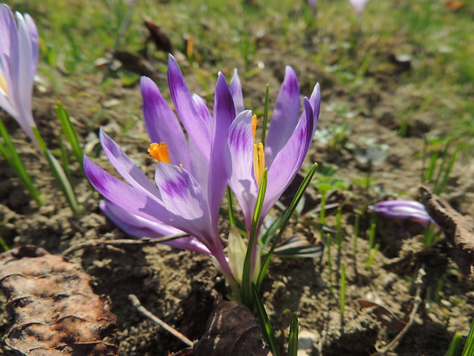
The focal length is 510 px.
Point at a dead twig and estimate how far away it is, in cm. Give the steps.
Location: (122, 242)
Edge pixels: (61, 254), (188, 234)
Size in the image = sqrt((188 - 61)^2 + (254 - 234)^2) = 129 px
True size ≈ 4.2 cm
Depth = focal length * true size / size in the image = 510 * 4.2 / 129 = 16.6 cm
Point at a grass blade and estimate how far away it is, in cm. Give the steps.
Location: (286, 221)
Edge pixels: (257, 285), (315, 163)
Size in the image = sqrt((315 - 257)^2 + (285 - 163)^2) = 135 px
True size ≈ 3.6 cm
Depth = focal length * true size / size in the image = 510 * 3.6 / 135 = 13.6 cm
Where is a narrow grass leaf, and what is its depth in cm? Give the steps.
Location: (252, 239)
Edge pixels: (245, 305), (266, 168)
Size in the image = sqrt((266 - 245)^2 + (305 - 168)^2) = 139 px
True size ≈ 3.8 cm
Depth = focal length * true size / size in the image = 510 * 3.8 / 139 = 13.9 cm
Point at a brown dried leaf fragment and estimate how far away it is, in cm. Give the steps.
Location: (383, 315)
Edge pixels: (357, 299), (403, 328)
Size in the image = sqrt((403 - 357)^2 + (328 - 299)^2) = 54 px
True size ≈ 1.8 cm
Depth = focal length * true size / size in the image = 510 * 1.8 / 54 = 17.0 cm
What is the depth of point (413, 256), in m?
0.185
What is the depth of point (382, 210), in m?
0.203
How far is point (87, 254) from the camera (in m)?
0.184
